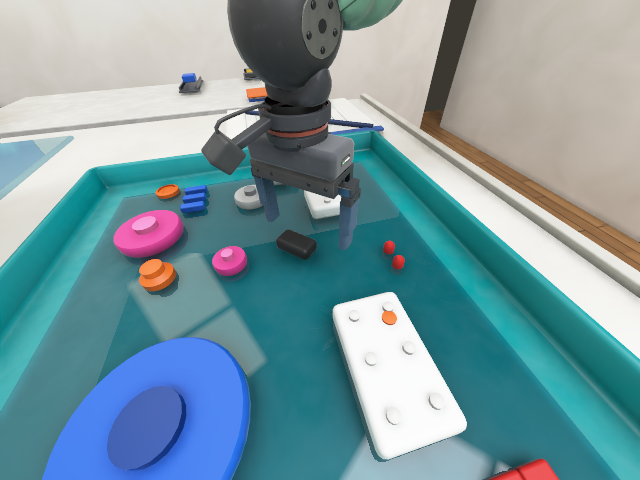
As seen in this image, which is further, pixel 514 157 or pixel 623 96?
pixel 514 157

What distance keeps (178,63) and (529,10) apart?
96.51 inches

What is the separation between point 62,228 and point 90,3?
194.2 centimetres

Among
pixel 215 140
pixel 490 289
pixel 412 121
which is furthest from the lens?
pixel 412 121

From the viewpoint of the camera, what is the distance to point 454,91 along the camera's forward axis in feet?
7.98

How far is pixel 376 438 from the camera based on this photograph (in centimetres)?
19.7

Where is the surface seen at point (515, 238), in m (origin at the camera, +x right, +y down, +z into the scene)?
(0.324, -0.002, 0.406)

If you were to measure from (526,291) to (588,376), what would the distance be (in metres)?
0.09

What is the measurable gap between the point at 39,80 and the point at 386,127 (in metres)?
2.31

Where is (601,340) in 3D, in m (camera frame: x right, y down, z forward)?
(0.269, 0.096, 0.234)

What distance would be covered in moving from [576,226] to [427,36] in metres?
1.78

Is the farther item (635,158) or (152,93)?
(635,158)

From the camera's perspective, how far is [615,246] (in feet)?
4.49

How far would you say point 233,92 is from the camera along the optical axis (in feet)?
3.68

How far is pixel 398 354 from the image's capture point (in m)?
0.24

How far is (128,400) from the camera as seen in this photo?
8.84 inches

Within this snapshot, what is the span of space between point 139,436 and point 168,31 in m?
2.23

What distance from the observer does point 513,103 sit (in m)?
1.90

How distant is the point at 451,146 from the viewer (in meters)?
2.36

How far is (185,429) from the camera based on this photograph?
208 mm

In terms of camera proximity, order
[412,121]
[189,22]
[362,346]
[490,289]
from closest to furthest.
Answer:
[362,346], [490,289], [189,22], [412,121]

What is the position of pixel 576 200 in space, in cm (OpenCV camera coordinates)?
(170.9, -26.3, 163.2)

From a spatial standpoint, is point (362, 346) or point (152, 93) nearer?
point (362, 346)
